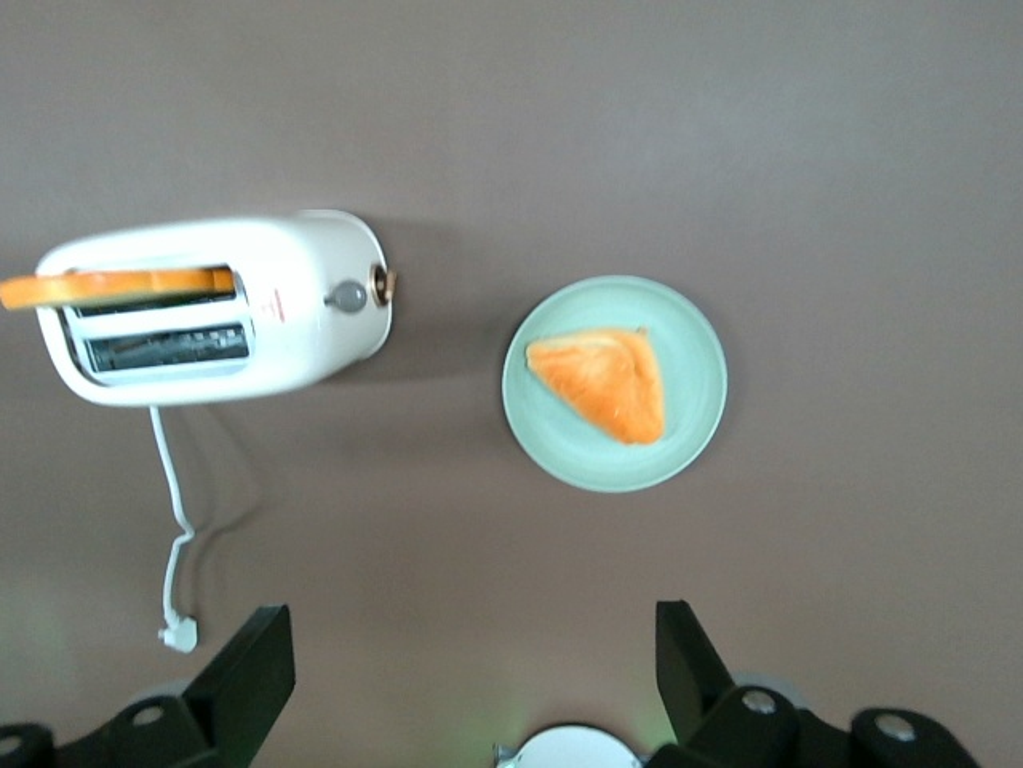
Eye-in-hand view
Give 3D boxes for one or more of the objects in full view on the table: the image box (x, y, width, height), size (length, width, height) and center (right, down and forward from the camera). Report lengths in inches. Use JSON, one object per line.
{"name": "light green plate", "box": [502, 275, 225, 218], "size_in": [7.8, 7.8, 0.6], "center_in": [3.7, 0.1, 22.4]}

